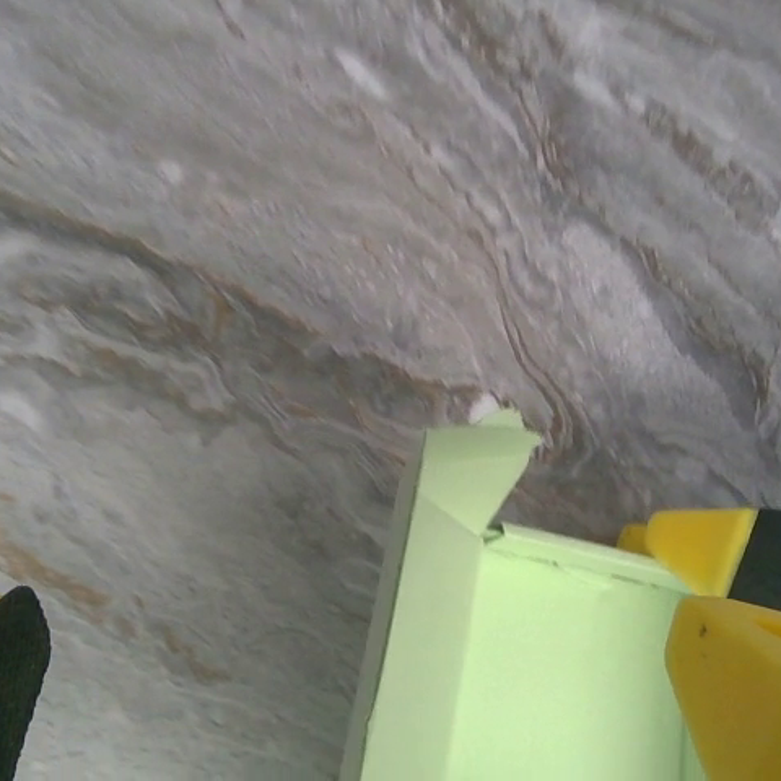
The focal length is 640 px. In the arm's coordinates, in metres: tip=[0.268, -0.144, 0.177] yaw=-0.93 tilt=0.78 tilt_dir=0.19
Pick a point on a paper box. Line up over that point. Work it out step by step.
Paper box: at (513, 666)
Going straight down, the gripper lands at: (178, 581)
Gap right in the picture ≈ 0.144 m
Gap up in the picture ≈ -0.038 m
Picture right, in the arm's axes = (cos(yaw), sin(yaw)) = (cos(-0.93), sin(-0.93)) = (0.598, -0.802)
Picture up, in the arm's axes = (-sin(yaw), cos(yaw)) = (0.802, 0.598)
Move = gap right × picture right + gap up × picture up = 0.144 × (0.598, -0.802) + (-0.038) × (0.802, 0.598) = (0.056, -0.138) m
Goal = tip + move = (0.268, -0.144) + (0.056, -0.138) = (0.324, -0.282) m
Length of the move = √(0.056² + (-0.138)²) = 0.149 m
Lined up before moving (within 0.02 m)? 0.149 ≥ 0.02, so no
